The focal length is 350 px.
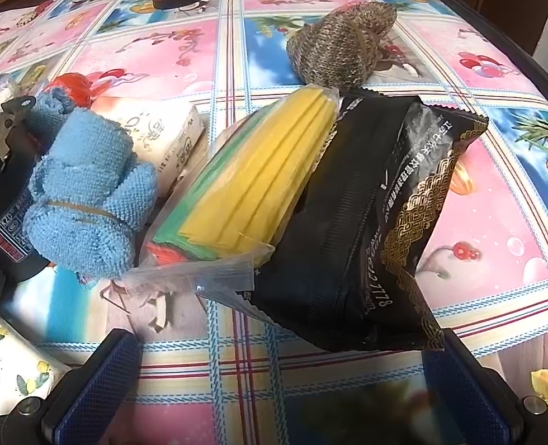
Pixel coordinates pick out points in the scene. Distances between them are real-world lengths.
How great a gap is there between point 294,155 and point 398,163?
3.7 cm

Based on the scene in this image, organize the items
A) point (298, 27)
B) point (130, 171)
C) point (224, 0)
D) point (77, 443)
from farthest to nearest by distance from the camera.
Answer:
point (224, 0) > point (298, 27) > point (130, 171) > point (77, 443)

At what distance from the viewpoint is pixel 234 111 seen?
0.609 ft

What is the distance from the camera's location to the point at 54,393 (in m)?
0.07

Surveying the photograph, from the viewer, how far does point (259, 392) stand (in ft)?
0.34

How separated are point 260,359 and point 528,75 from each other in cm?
31.6

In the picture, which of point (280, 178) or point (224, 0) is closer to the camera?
point (280, 178)

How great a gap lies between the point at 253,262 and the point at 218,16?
0.28m

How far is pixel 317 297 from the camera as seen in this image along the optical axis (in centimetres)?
8.9

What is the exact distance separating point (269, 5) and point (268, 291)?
30.2 centimetres

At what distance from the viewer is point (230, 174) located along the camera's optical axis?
0.367 feet

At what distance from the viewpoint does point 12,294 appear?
12.3 cm

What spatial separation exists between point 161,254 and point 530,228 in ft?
0.55

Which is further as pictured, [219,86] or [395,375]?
[219,86]

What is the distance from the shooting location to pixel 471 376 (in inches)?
2.99

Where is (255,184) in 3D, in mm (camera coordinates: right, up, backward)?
(-6, 12, -106)

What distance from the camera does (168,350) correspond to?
0.11 m

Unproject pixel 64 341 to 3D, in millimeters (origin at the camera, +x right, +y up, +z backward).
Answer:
(-83, -46, -112)

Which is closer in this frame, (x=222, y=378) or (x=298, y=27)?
(x=222, y=378)

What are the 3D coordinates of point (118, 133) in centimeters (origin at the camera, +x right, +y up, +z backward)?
(-5.4, 3.2, -11.0)

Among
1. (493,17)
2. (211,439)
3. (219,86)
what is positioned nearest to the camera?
(211,439)

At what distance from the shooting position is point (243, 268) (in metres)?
0.09

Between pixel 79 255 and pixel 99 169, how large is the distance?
0.105ft
